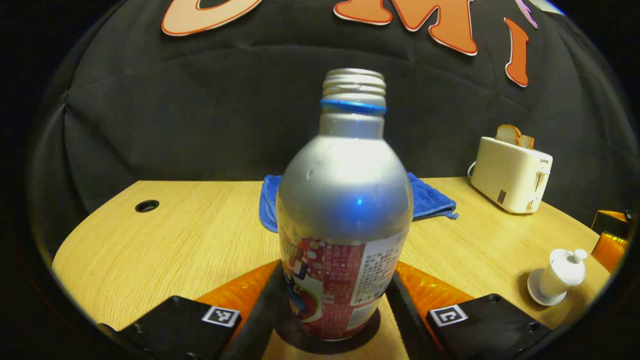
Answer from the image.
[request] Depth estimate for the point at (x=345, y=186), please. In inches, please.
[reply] 2.8 in.
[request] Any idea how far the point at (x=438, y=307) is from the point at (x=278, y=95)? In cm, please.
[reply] 31.9 cm.
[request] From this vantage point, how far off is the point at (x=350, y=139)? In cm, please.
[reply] 7.6 cm.
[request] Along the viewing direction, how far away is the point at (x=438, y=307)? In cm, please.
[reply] 6.7 cm.
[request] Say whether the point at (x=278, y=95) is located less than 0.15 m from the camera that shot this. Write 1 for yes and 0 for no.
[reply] 0
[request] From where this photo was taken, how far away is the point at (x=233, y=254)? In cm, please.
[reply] 21.2 cm.
